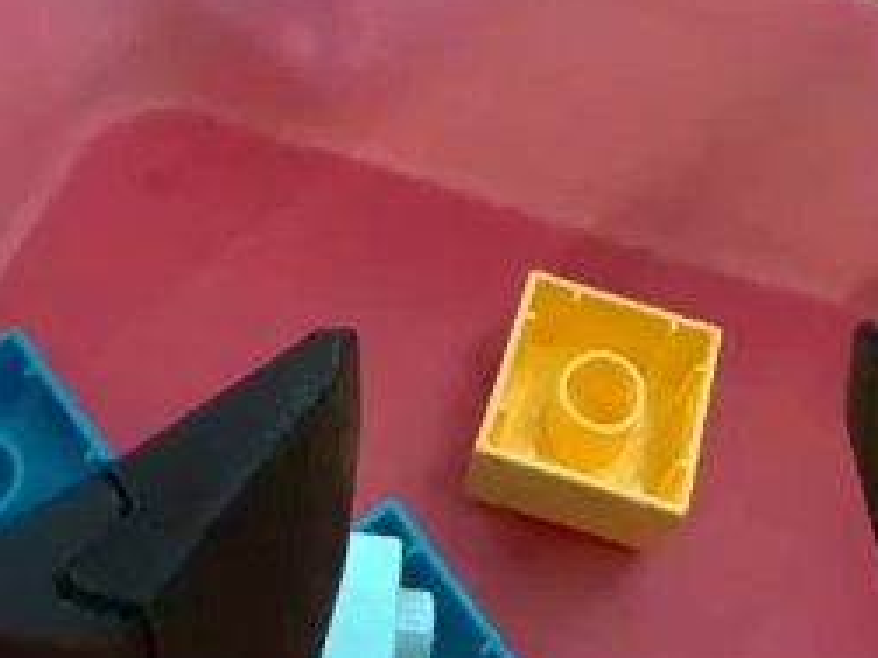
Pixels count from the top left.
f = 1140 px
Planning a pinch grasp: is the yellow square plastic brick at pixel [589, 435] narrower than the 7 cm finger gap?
Yes.
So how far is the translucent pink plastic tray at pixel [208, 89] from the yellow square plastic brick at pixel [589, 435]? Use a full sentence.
The 3D distance between the translucent pink plastic tray at pixel [208, 89] and the yellow square plastic brick at pixel [589, 435] comes to 10.1 cm.
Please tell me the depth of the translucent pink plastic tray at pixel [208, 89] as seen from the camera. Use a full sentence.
The depth of the translucent pink plastic tray at pixel [208, 89] is 21.6 cm.
